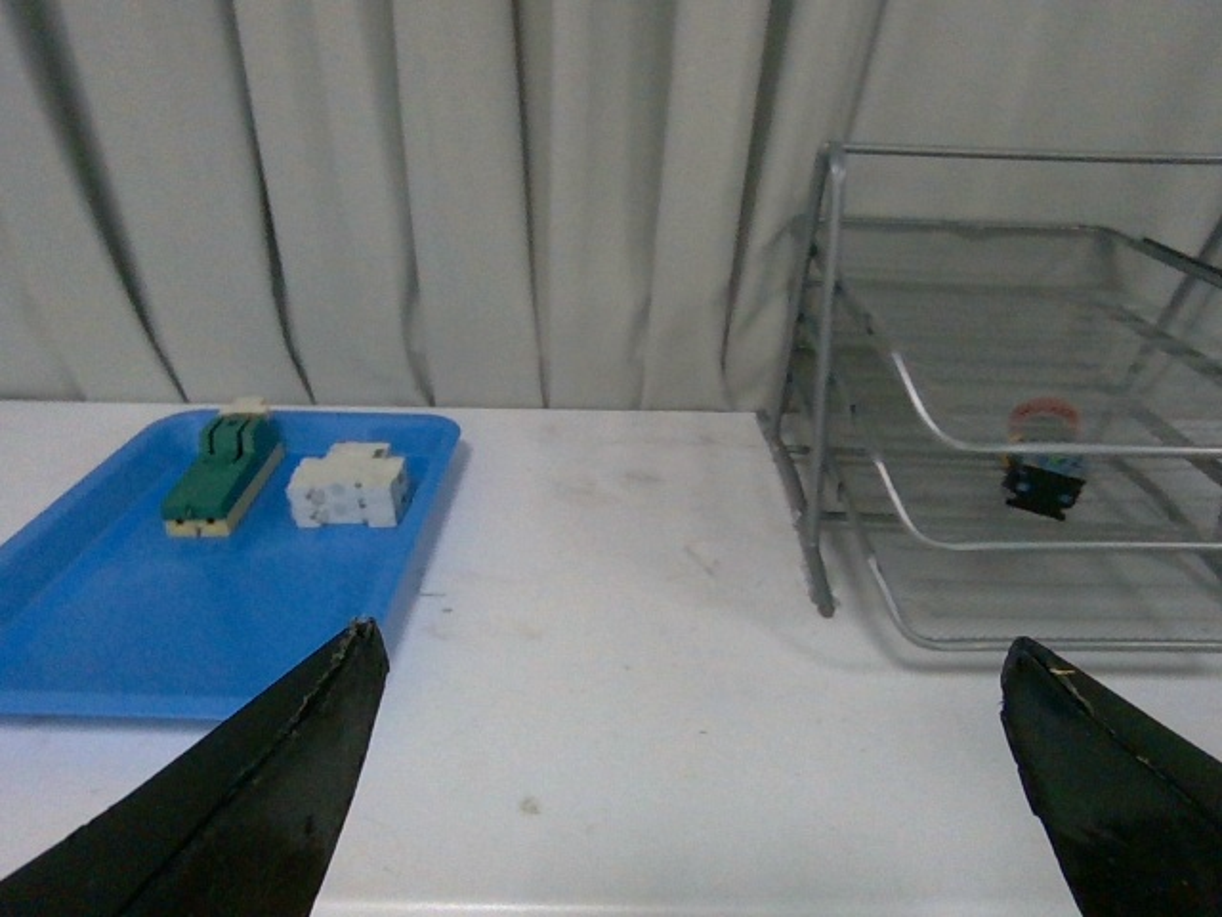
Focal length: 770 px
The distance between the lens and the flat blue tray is 52 cm.
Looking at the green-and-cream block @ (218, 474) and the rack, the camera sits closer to the rack.
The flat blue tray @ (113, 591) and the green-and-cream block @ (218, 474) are 11 cm apart.
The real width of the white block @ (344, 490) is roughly 9 cm.
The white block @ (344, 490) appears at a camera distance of 56 cm.
